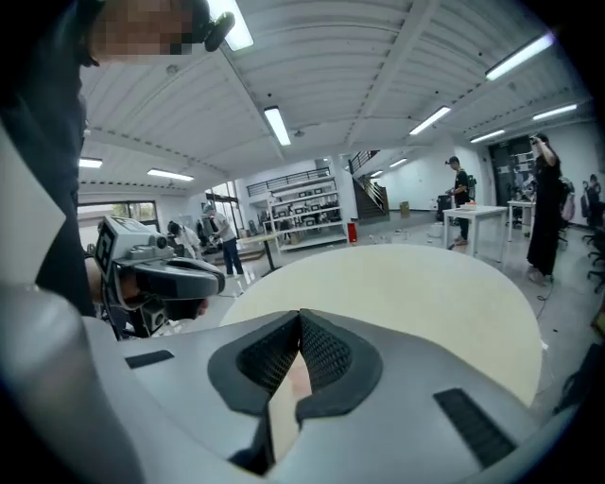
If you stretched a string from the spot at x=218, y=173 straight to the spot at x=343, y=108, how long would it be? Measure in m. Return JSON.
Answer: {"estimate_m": 3.8}
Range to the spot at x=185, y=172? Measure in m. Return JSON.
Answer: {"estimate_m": 3.0}
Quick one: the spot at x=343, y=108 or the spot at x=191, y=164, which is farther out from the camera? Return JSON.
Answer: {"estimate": "spot at x=191, y=164"}
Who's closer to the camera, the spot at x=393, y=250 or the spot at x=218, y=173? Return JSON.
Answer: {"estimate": "spot at x=393, y=250"}
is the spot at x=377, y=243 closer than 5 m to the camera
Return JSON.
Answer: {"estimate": true}
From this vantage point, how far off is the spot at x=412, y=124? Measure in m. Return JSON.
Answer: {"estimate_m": 2.5}
